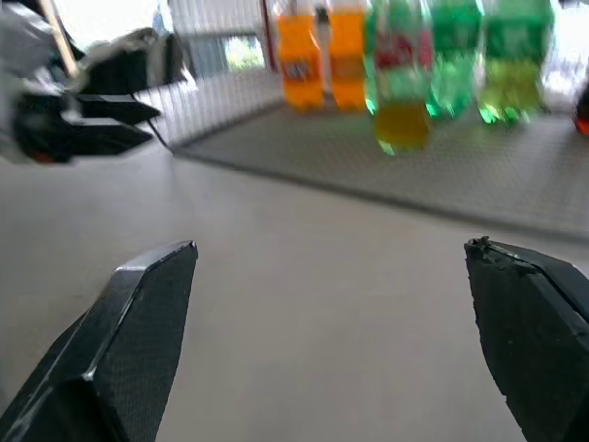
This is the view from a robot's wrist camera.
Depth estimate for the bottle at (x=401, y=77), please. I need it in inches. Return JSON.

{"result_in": 14.4}

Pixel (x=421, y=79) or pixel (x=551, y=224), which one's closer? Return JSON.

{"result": "pixel (x=551, y=224)"}

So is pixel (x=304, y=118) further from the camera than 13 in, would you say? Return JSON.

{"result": true}

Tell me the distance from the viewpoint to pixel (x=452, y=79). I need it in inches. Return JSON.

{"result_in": 16.6}

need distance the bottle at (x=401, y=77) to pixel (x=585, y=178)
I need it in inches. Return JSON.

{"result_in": 7.0}

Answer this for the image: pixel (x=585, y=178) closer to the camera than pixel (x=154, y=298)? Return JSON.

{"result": false}

